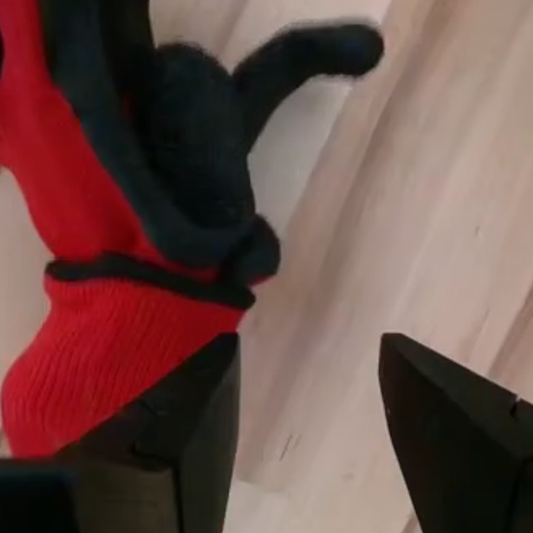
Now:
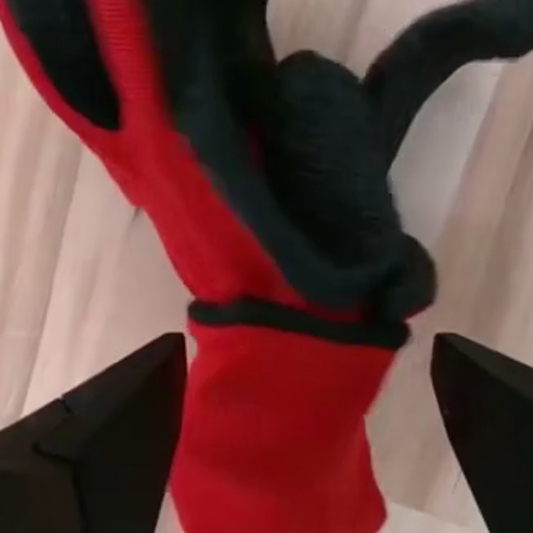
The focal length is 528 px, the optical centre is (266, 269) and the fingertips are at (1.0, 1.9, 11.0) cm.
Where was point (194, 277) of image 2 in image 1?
[57, 234]
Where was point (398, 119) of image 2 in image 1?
[258, 113]
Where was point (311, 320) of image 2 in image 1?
[170, 277]
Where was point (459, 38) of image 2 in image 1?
[311, 55]
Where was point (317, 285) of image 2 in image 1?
[179, 242]
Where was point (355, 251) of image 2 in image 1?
[214, 216]
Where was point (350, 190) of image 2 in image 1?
[213, 165]
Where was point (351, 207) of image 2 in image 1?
[214, 179]
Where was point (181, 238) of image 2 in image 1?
[47, 194]
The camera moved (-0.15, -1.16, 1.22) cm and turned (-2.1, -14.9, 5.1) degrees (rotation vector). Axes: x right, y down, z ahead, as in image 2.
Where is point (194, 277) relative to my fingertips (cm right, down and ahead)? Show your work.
In image 1: (57, 234)
Lens distortion: small
With the camera's turn undone = (57, 234) rotated by (2.1, 14.9, -5.1) degrees = (201, 229)
Disparity in y = 229 - 277 = -48 px
Pixels from centre = 229 - 269 = -40 px
Depth = (focal length * move down - pixels from centre * move ahead) / disparity = (528 * (-1.16) - (-40) * 1.22) / (-48) = (-612.48 - (-48.8)) / (-48) = -563.68 / (-48) = 11.7 cm
Right of the camera = (x - centre x) * depth / focal length = (194 - 266) * 11.7 / 528 = -1.6 cm
Down from the camera = (y - centre y) * depth / focal length = (277 - 269) * 11.7 / 528 = 0.2 cm
Offset = (right, down, depth) - fingertips = (-1.6, 0.2, 11.7) - (1.0, 1.9, 11.0) = (-2.6, -1.7, 0.7) cm
Between the fingers? maybe
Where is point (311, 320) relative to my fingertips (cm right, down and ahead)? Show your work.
In image 1: (170, 277)
Lens distortion: small
With the camera's turn undone = (170, 277) rotated by (2.1, 14.9, -5.1) degrees = (308, 260)
Disparity in y = 260 - 320 = -60 px
Pixels from centre = 260 - 269 = -9 px
Depth = (focal length * move down - pixels from centre * move ahead) / disparity = (528 * (-1.16) - (-9) * 1.22) / (-60) = (-612.48 - (-10.98)) / (-60) = -601.5 / (-60) = 10.0 cm
Right of the camera = (x - centre x) * depth / focal length = (311 - 266) * 10.0 / 528 = 0.9 cm
Down from the camera = (y - centre y) * depth / focal length = (320 - 269) * 10.0 / 528 = 1.0 cm
Offset = (right, down, depth) - fingertips = (0.9, 1.0, 10.0) - (1.0, 1.9, 11.0) = (-0.1, -0.9, -1.0) cm
Between the fingers? maybe
